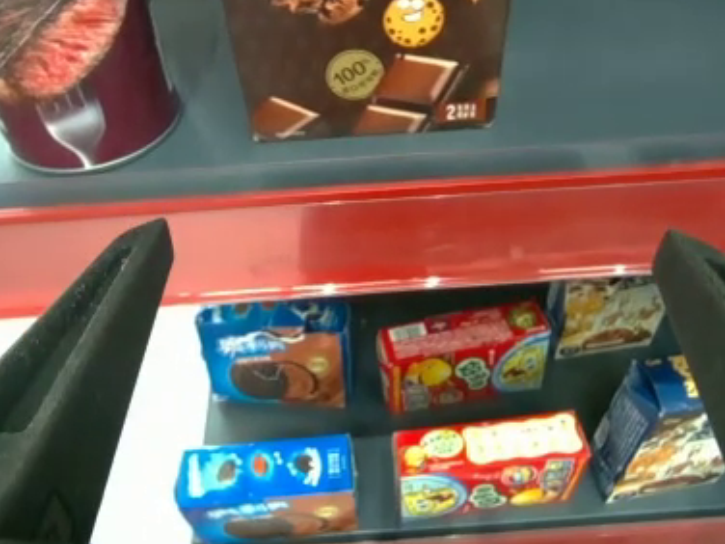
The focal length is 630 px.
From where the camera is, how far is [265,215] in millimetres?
213

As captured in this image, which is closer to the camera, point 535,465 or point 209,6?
point 209,6

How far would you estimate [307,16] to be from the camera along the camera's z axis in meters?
0.19

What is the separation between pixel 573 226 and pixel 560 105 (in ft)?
0.15

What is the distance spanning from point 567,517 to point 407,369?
17.5cm

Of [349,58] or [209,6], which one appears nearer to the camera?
[349,58]

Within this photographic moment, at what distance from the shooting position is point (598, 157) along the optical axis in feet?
0.70

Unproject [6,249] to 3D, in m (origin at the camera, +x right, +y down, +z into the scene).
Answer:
(-0.122, -0.007, 0.214)

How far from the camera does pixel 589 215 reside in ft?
0.71

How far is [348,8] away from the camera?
0.19m

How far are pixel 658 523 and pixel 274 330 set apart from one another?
0.35 metres

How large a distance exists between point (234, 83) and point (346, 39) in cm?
7.1

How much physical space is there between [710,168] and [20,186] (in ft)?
0.76

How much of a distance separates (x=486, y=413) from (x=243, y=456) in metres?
0.23

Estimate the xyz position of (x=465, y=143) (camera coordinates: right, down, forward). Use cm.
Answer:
(3.5, -4.4, 21.7)

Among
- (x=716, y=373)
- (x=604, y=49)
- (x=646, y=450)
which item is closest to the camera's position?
(x=716, y=373)

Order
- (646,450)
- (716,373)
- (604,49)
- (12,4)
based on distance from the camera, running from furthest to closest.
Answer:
(646,450), (604,49), (12,4), (716,373)

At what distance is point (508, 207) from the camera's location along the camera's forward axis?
0.705 ft

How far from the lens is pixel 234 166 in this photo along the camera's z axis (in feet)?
0.71

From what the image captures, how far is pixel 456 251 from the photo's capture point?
221mm

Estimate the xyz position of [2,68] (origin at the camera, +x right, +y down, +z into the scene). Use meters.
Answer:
(-0.111, -0.063, 0.194)

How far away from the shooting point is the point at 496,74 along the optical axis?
0.685 feet

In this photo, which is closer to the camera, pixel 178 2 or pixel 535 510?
pixel 178 2
